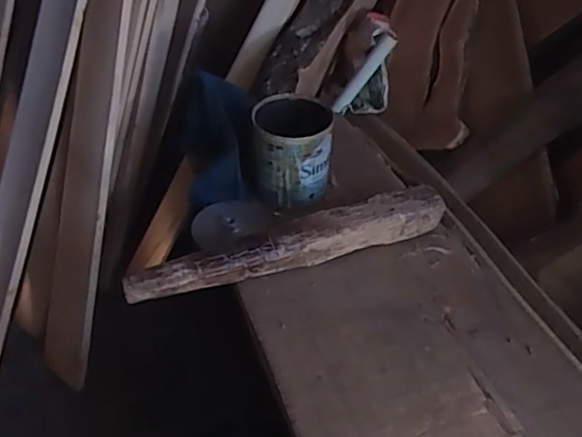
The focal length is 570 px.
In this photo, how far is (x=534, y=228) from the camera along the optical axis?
73.4 centimetres

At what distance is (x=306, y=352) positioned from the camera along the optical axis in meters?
0.577

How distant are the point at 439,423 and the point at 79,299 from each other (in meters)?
0.559

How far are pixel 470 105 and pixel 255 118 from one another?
0.373 meters

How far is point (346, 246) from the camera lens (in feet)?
2.168

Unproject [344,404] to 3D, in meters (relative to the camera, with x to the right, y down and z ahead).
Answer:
(0.051, 0.176, 0.537)

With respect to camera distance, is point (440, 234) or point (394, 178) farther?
point (394, 178)

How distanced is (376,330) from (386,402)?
0.081 m

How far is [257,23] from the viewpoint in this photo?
0.923 metres

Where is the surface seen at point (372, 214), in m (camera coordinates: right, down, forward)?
(0.095, -0.005, 0.661)

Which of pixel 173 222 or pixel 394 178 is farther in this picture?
pixel 173 222

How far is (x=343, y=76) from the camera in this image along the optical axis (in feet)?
3.401

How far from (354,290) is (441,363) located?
0.123 meters

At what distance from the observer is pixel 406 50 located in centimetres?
100.1

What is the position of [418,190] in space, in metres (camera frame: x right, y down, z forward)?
(0.155, -0.034, 0.684)

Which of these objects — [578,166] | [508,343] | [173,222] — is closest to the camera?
[508,343]

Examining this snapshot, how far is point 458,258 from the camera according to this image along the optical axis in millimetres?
678

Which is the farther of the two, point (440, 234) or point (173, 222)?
point (173, 222)

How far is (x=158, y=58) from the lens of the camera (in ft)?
3.007

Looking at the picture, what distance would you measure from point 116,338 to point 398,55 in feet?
2.264

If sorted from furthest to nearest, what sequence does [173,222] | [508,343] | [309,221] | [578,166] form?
[173,222] > [578,166] > [309,221] > [508,343]

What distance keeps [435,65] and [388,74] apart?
3.09 inches

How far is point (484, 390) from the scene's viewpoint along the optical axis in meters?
0.552
